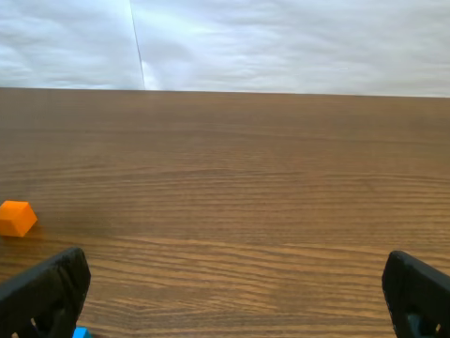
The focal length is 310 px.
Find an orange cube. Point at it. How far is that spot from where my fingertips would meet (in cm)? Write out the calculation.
Where the fingertips would meet: at (234, 266), depth ≈ 9.9 cm
Orange cube: at (13, 219), depth ≈ 30.8 cm
Ahead = object depth - fingertip depth = 30.8 - 9.9 = 20.9 cm
Right of the fingertips ≈ -22.3 cm
Down from the fingertips ≈ 1.7 cm
Straight-line distance = √(ahead² + right² + down²) = √(20.9² + (-22.3)² + 1.7²) = 30.6 cm
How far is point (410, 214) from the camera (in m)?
0.342
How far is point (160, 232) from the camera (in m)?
0.324
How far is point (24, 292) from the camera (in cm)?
7.3
